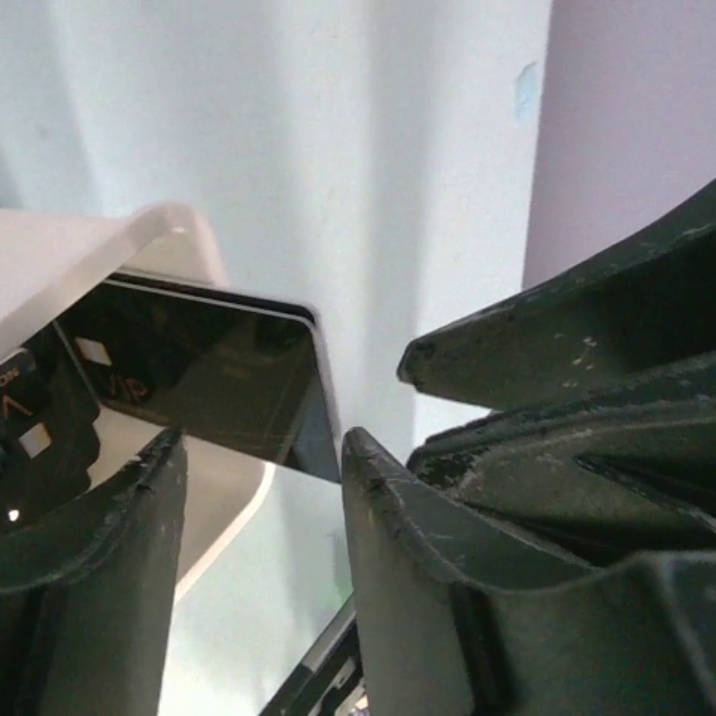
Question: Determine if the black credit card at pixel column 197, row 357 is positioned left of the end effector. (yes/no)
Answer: yes

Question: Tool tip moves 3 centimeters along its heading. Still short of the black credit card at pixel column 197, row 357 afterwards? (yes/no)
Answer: no

